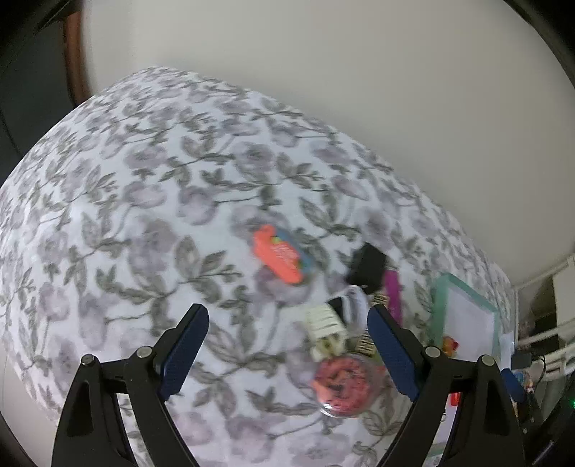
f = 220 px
(1) Pixel (118, 294) or pixel (106, 195), farther from camera?
Solution: pixel (106, 195)
(2) I'd like the distance from the camera to pixel (247, 92). (in centimetres) Digits only.
Solution: 38.4
(3) Quick one: depth of pixel (439, 201) (centimetres)? Digits only.
Solution: 40.4
(4) depth of pixel (306, 390)
(in centimetres) Digits only.
Solution: 19.6
(5) Of pixel (297, 291) and pixel (316, 176), which lies nearer to the camera?
Solution: pixel (297, 291)
